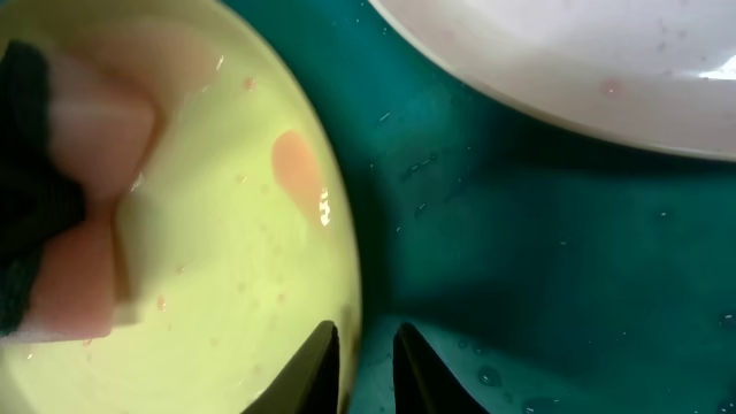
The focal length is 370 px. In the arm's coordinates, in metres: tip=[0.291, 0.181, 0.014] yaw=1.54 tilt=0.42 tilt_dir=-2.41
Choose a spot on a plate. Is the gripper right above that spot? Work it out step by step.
Plate: at (242, 260)
Going straight down, the gripper lands at: (381, 315)
Gap right in the image ≈ -0.045 m
Gap up in the image ≈ 0.015 m
Image right, in the arm's axes = (cos(yaw), sin(yaw)) = (cos(1.54), sin(1.54)) = (0.031, 1.000)
Image up, in the arm's axes = (-sin(yaw), cos(yaw)) = (-1.000, 0.031)
Move = gap right × image right + gap up × image up = -0.045 × (0.031, 1.000) + 0.015 × (-1.000, 0.031) = (-0.016, -0.045) m
New position = tip + move = (0.291, 0.181) + (-0.016, -0.045) = (0.275, 0.136) m
Distance to move = √((-0.016)² + (-0.045)²) = 0.048 m
Lined up (within 0.02 m)? 0.048 ≥ 0.02, so no
